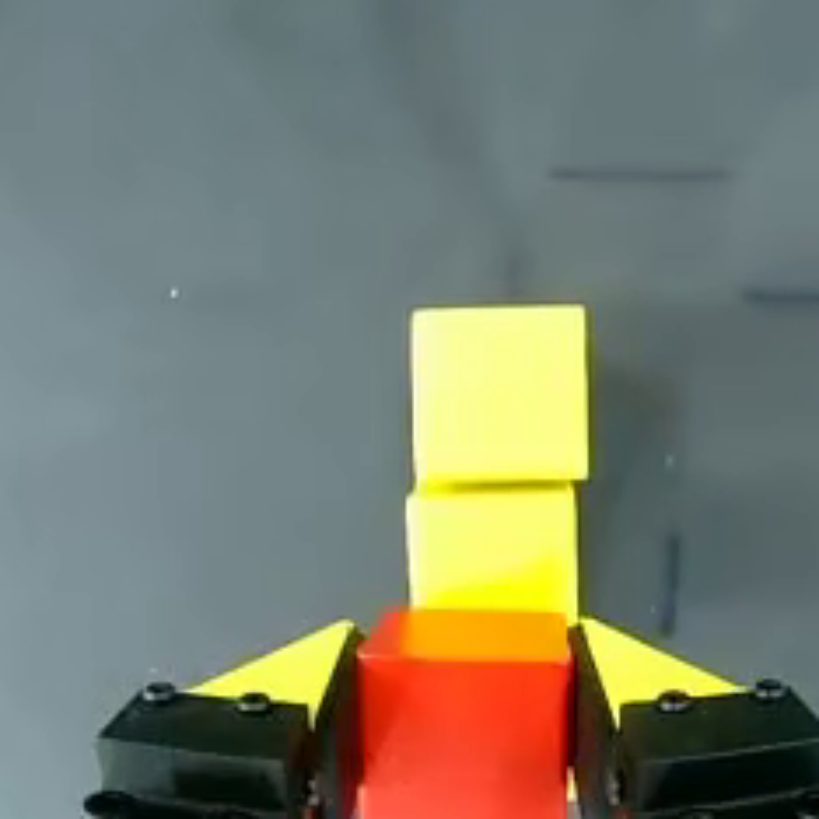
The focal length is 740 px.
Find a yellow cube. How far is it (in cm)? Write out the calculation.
Pixel: (495, 369)
Endpoints: (497, 310), (502, 482)
Apparent size = sqrt((502 - 497)^2 + (482 - 310)^2) = 172 px
Actual size: about 2.9 cm
Distance = focal length * actual size / apparent size = 740 * 2.9 / 172 = 12.5 cm
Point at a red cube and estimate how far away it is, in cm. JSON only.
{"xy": [463, 687], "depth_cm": 9.2}
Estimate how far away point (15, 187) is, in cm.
23.3
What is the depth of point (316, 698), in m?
0.08
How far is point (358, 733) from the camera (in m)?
0.09
